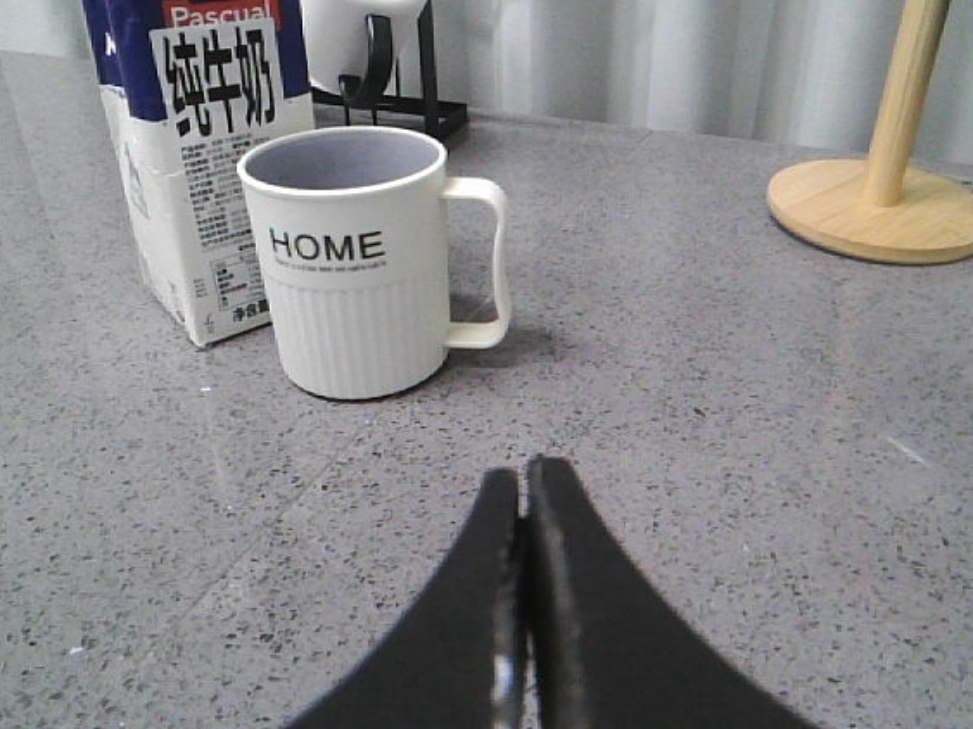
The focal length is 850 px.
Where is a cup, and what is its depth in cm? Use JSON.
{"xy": [343, 201], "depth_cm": 31.2}
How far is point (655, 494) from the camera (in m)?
0.31
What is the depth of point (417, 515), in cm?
30.2
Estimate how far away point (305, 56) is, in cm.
37.4
